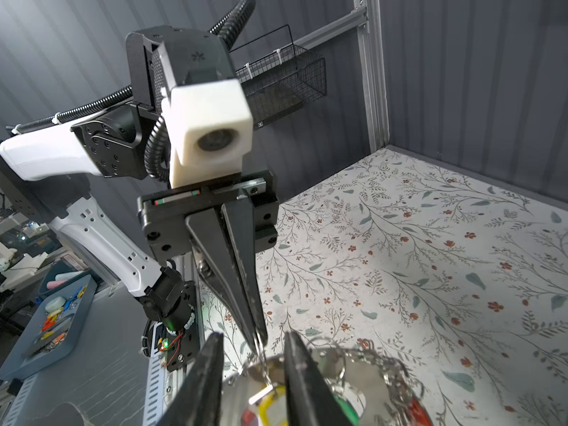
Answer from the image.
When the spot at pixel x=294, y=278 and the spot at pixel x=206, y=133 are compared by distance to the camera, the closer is the spot at pixel x=206, y=133.
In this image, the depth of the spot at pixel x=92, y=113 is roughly 8.6 inches.
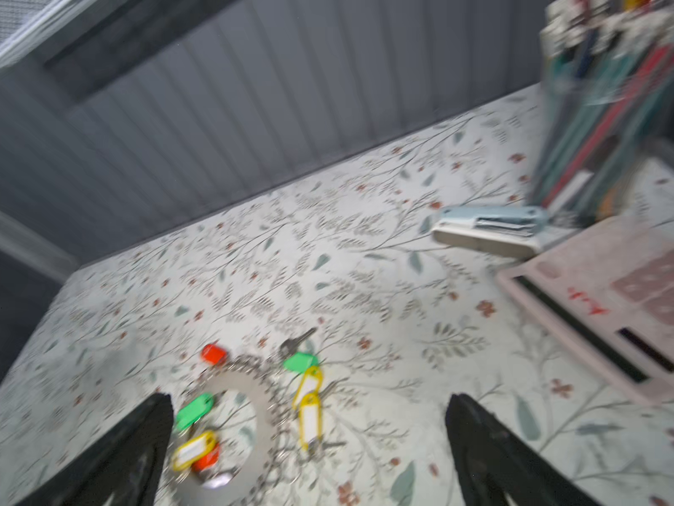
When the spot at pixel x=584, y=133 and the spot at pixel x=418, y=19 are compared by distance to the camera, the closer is the spot at pixel x=584, y=133.
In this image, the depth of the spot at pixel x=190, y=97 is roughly 18.1 inches.
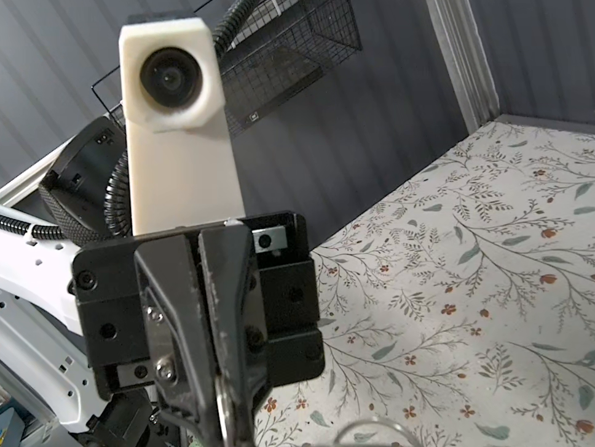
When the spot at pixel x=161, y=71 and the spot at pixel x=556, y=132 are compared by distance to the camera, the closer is the spot at pixel x=161, y=71.
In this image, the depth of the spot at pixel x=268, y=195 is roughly 31.6 inches.
